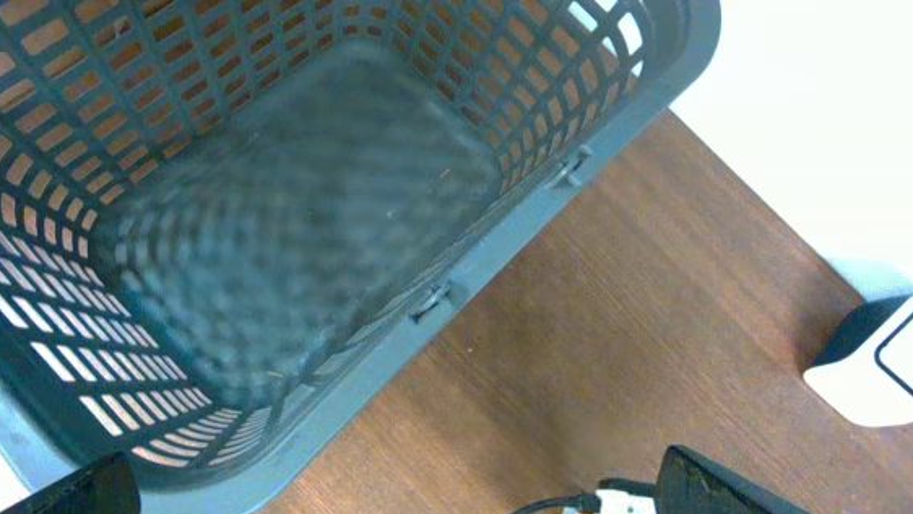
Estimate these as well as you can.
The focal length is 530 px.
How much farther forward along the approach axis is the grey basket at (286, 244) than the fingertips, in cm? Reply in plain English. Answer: In the pointing direction, the distance still to close between the jaws and the grey basket at (286, 244) is 40.1cm.
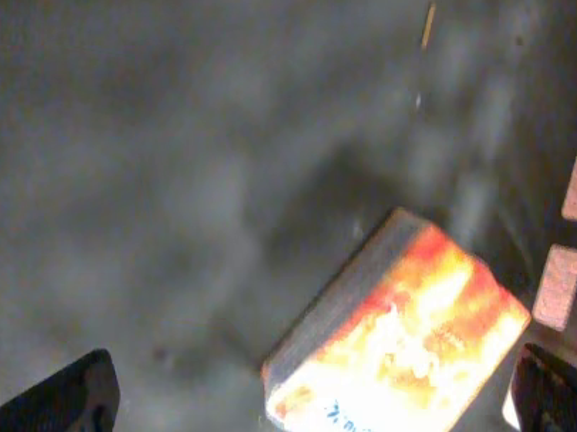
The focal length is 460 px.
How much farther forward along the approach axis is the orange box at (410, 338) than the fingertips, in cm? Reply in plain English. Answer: In the pointing direction, the distance still to close between the jaws and the orange box at (410, 338) is 3.7cm.
